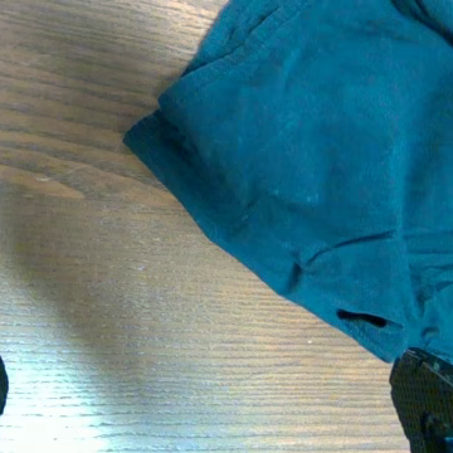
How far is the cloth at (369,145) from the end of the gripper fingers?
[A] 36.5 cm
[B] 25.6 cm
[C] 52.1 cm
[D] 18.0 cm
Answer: [B]
